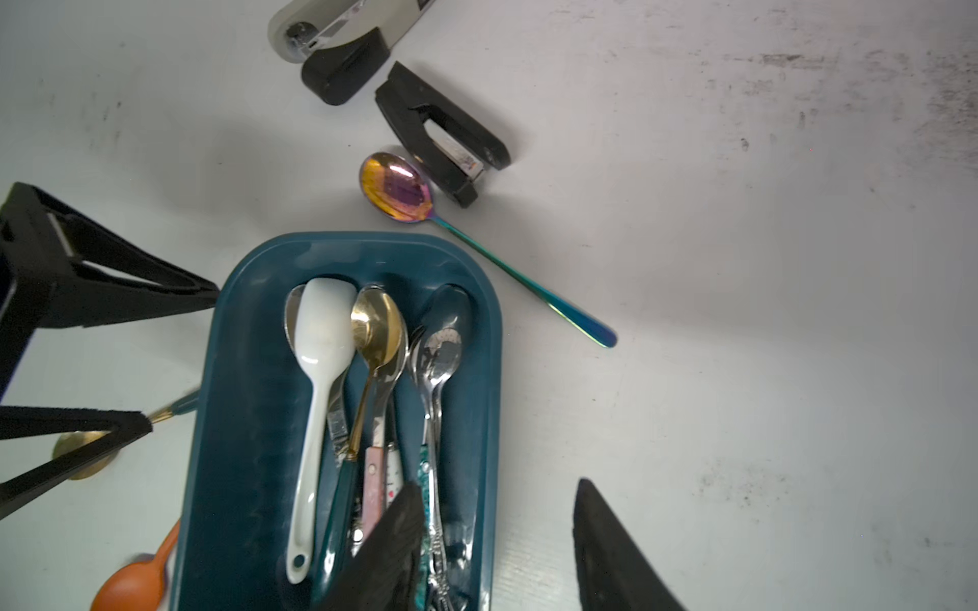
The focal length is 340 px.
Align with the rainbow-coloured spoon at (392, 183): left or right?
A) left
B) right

A

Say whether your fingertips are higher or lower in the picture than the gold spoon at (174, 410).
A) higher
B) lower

B

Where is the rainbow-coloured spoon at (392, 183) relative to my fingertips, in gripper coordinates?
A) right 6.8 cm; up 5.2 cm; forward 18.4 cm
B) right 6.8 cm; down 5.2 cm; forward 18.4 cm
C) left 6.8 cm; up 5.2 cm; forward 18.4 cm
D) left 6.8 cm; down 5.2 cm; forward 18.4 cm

C

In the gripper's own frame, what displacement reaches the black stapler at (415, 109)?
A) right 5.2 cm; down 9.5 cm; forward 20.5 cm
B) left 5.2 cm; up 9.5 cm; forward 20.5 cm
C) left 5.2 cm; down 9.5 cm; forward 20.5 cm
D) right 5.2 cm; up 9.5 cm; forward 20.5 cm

B

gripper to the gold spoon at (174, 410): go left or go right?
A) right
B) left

B

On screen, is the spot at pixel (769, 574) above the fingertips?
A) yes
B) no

B

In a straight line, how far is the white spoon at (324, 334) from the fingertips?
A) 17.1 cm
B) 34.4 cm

A

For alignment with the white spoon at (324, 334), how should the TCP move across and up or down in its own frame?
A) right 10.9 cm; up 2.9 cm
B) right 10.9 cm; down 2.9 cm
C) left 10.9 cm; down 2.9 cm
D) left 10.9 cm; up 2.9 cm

C

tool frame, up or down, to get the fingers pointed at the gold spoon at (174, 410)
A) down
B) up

A

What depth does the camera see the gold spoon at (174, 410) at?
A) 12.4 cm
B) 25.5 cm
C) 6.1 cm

B

